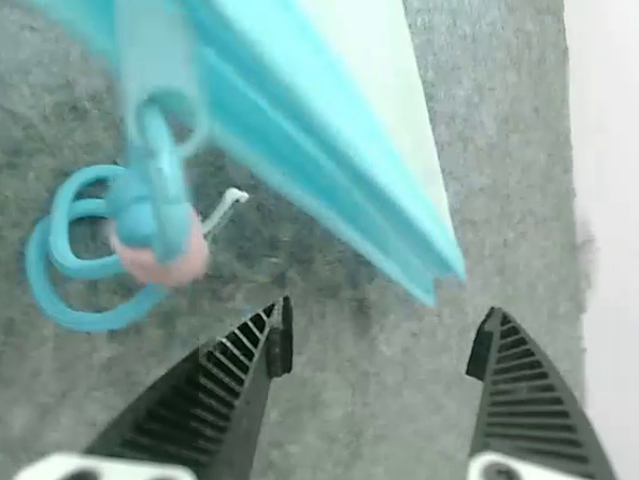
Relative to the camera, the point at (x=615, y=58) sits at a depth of 0.344 m.
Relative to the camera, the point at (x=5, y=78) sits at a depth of 0.159 m.
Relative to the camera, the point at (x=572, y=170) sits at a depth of 0.372 m.
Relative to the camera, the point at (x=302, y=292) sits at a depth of 0.224 m.
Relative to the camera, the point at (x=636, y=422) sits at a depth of 0.347 m.
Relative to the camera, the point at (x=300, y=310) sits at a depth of 0.222 m.
